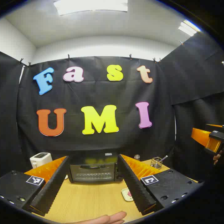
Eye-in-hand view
Could you work out the distance between the white toaster at (40, 159) and the black electric oven at (94, 169) in centimetres? Roughly is fine. 40 cm
Could you estimate how far the white toaster at (40, 159) is from the camera in centimetres? Roughly is fine. 49 cm
What distance separates the black electric oven at (94, 169) from the camera in centimetres? Roughly is fine. 46 cm
distance camera the surface at (77, 150)
In centimetres, please. Roughly is fine. 77 cm
Tell me whether the surface at (85, 128) is closer to the camera than the surface at (83, 169). Write 1 for yes and 0 for no. 0
I want to know how far the surface at (85, 128) is from the surface at (143, 93). In centimetres, please. Roughly is fine. 72 cm
How far is the surface at (83, 169) to the surface at (164, 119) in centimetres? Roughly is fine. 93 cm
How far is it from the surface at (116, 83) over to the surface at (112, 109) in centimetres? Roughly is fine. 32 cm
